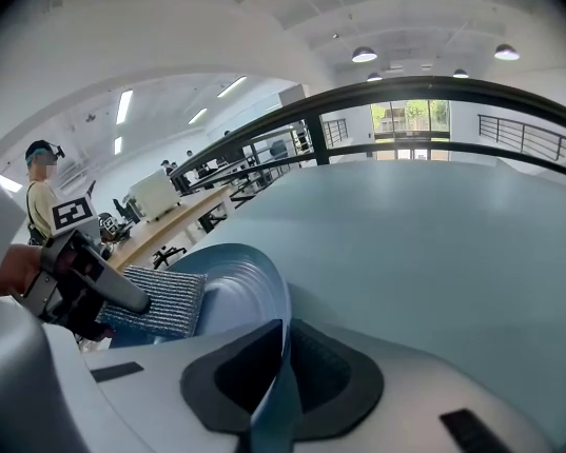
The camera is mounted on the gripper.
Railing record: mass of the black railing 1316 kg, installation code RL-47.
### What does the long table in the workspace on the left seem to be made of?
Its top seems to be made of light-coloured wood.

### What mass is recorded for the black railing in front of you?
1316 kg

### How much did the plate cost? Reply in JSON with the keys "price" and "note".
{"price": null, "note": "The cost can't be told from the photo."}

### How far is point (389, 134) from me, looking through this camera in cm? Just the number.
457.5

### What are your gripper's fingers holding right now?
They are gripping the rim of a blue plate.

### Please tell me the depth of point (372, 211) as seen from the camera. Use cm. Just the number.
24.5

